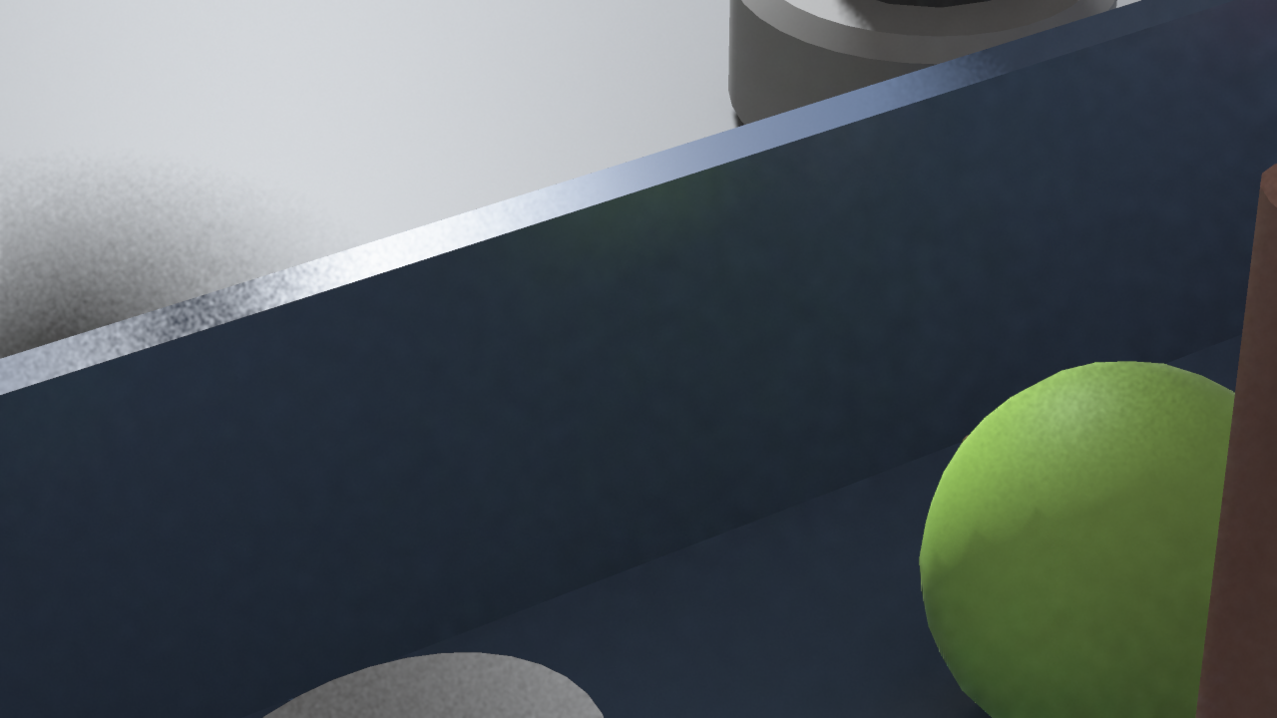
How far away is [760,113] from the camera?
64.0 centimetres

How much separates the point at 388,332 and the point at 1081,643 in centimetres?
11.2

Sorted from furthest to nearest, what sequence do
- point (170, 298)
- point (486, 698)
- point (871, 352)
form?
1. point (170, 298)
2. point (871, 352)
3. point (486, 698)

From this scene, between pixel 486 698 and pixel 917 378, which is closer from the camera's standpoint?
pixel 486 698

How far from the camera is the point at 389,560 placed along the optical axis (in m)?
0.492

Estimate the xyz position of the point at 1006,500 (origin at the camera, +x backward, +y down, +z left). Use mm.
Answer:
(-453, 20, -53)

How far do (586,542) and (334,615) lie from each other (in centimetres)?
4.6

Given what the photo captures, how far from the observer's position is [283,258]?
24.07 inches

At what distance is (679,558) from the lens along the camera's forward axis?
52.5 cm

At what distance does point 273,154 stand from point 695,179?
178 millimetres

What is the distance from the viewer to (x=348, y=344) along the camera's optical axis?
1.532 ft

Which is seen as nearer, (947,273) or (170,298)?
(947,273)

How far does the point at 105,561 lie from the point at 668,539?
10.5cm

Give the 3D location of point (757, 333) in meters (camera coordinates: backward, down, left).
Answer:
(-0.513, -0.004, -0.019)

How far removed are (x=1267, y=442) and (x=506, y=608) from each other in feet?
0.651

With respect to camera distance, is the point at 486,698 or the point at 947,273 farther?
the point at 947,273

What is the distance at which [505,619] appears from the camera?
20.13 inches

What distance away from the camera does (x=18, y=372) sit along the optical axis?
442 millimetres

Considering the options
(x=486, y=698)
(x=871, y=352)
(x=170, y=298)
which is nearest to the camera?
(x=486, y=698)

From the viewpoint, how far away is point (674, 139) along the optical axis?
65.1 cm

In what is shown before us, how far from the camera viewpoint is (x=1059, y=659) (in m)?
0.448

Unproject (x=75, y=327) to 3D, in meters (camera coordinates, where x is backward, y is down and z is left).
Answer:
(-0.591, -0.006, 0.106)

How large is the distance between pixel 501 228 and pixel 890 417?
0.096 meters
